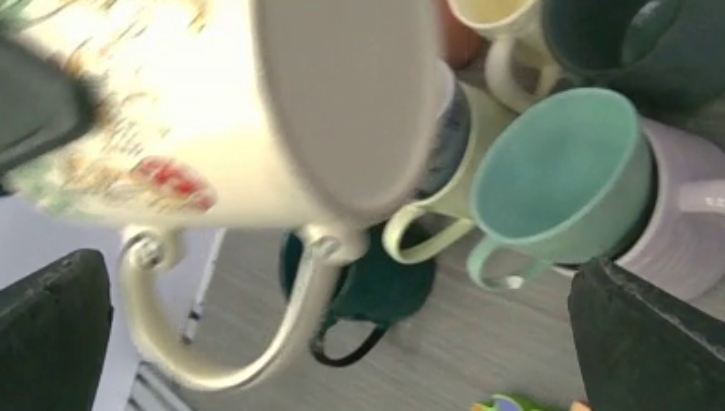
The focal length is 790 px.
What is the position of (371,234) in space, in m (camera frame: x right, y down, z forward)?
(0.006, 0.020, 0.555)

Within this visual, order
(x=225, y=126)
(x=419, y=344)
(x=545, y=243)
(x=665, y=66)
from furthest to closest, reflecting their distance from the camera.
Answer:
(x=419, y=344)
(x=665, y=66)
(x=545, y=243)
(x=225, y=126)

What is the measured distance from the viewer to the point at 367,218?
8.06 inches

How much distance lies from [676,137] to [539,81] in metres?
0.13

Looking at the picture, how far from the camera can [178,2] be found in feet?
0.59

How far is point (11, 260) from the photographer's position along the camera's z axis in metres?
0.79

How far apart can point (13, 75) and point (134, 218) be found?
5.1 cm

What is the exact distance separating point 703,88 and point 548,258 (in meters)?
0.14

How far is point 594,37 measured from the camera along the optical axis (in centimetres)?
47.5

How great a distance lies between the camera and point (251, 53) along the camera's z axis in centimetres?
17.5

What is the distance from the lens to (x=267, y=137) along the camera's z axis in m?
0.18

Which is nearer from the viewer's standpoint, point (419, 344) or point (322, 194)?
point (322, 194)

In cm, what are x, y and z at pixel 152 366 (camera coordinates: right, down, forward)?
(-23.7, 18.1, 89.3)

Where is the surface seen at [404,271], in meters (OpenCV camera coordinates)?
(0.030, 0.047, 0.574)

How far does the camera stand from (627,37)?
0.49 meters

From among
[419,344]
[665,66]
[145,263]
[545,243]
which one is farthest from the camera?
[419,344]

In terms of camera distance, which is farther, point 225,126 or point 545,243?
point 545,243

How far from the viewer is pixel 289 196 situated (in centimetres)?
19.1

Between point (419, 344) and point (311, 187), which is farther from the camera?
point (419, 344)

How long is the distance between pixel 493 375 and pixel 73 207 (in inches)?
14.64

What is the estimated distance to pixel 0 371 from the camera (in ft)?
0.34

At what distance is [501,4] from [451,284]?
204 millimetres

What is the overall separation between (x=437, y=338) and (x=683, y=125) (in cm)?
23.1
